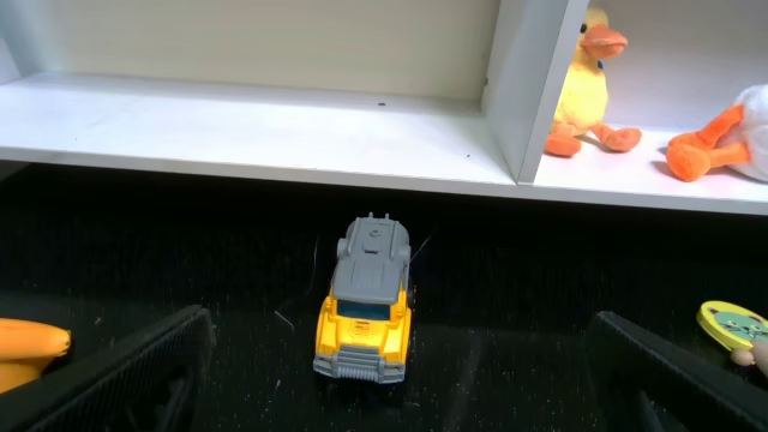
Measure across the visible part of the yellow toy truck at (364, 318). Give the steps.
Physical size ≈ 10.8 cm
Opposite edges: (357, 378), (376, 218)
Size in the image = √((376 - 357)² + (378 - 218)²) = 161 px
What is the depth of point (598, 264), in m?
0.370
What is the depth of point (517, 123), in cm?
30.9
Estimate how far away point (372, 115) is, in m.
0.392
